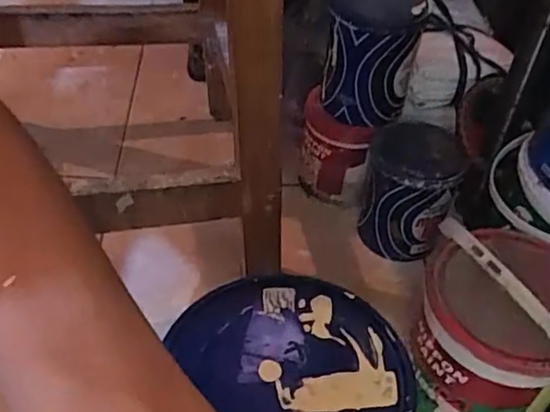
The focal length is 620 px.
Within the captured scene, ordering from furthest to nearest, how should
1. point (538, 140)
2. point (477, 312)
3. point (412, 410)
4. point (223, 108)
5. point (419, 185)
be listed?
point (223, 108) > point (419, 185) > point (538, 140) > point (477, 312) > point (412, 410)

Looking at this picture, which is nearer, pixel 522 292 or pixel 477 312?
pixel 522 292

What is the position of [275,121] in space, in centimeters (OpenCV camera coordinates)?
(0.1, -7.3, 54.7)

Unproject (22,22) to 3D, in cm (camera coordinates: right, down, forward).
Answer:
(-30.5, -22.3, 78.7)

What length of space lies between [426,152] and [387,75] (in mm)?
96

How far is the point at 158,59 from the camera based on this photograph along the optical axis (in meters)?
0.896

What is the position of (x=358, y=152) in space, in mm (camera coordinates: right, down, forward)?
(98, -63, 729)

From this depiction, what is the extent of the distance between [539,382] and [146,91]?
779mm

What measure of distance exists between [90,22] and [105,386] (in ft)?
2.306

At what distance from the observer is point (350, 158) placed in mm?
741

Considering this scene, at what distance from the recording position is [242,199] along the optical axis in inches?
23.58

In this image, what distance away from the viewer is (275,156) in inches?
22.42

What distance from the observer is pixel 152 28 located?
0.822 m

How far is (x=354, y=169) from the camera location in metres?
0.752

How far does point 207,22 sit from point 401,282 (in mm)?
404

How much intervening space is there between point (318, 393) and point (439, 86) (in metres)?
0.499

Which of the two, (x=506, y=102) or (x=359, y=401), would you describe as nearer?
(x=359, y=401)

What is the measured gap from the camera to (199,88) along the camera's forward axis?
1032mm

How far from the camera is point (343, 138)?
0.731 meters

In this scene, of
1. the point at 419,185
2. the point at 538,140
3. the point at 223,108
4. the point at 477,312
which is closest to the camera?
the point at 477,312

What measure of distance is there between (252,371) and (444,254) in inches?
8.66

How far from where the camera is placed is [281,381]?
1.345 feet

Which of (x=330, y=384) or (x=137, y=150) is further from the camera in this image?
(x=137, y=150)
